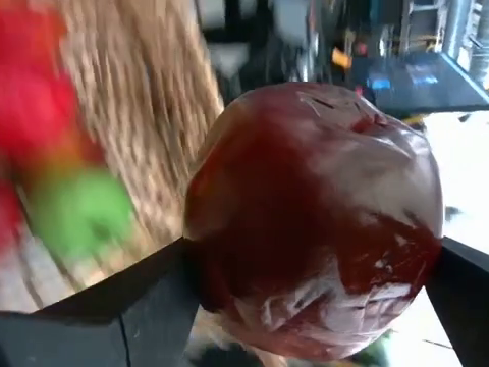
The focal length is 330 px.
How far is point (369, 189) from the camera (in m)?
0.077
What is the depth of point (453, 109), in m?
0.787
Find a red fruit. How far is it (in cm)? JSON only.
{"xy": [315, 208], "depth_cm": 7.6}
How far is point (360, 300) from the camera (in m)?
0.085
